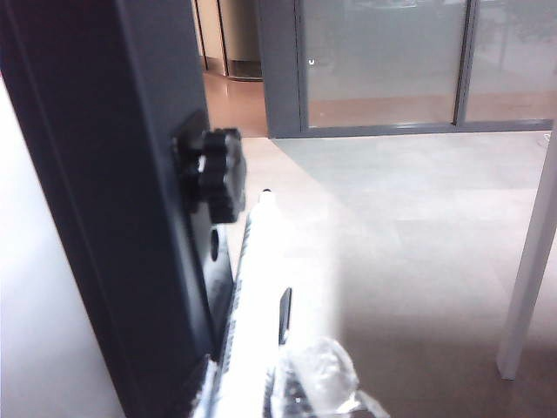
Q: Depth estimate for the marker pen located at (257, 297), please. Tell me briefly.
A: Approximately 0.4 ft.
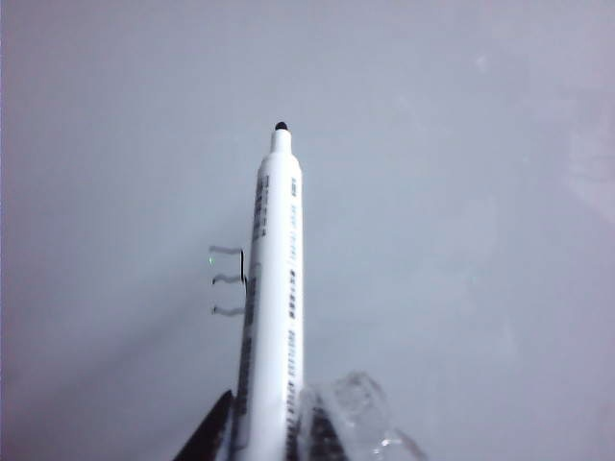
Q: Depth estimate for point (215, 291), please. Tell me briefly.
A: Approximately 1.3 ft.
